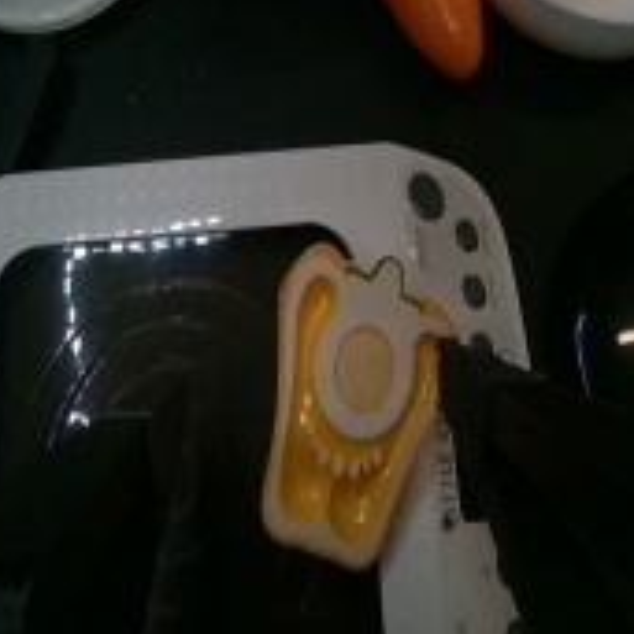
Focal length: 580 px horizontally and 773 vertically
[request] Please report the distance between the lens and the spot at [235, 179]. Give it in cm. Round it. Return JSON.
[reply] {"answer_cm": 20}
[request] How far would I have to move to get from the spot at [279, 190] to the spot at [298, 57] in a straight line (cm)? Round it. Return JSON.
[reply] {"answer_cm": 7}
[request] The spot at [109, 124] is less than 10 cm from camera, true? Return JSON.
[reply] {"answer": false}
